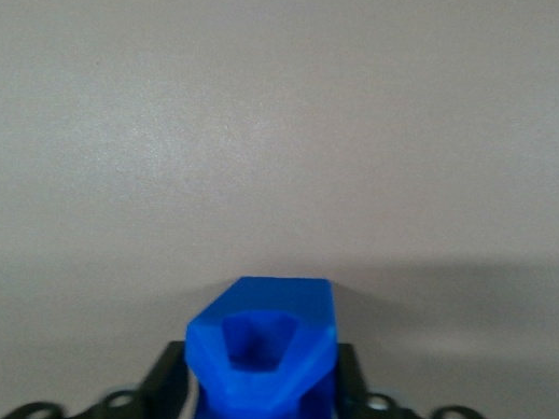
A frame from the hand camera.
Please report the distance between the lens and pixel (556,403).
[a] 0.577 m [b] 1.004 m [c] 0.191 m [d] 0.332 m
c
is the camera less than 0.1 m away from pixel (234,247)
[a] No [b] Yes
a
depth of pixel (177,242)
[a] 0.406 m [b] 0.207 m
b
How far off is pixel (556,403) from pixel (50,377)?
[a] 0.057 m [b] 0.093 m [c] 0.153 m [d] 0.250 m
d
Please tell me the depth of pixel (50,377) as seen from the camera.
[a] 0.047 m [b] 0.458 m [c] 0.100 m [d] 0.214 m
d
What's the depth to pixel (400,352)?
[a] 0.197 m [b] 0.409 m [c] 0.095 m
a
For this image, determine the depth of pixel (521,353).
[a] 0.422 m [b] 0.192 m [c] 0.087 m
b
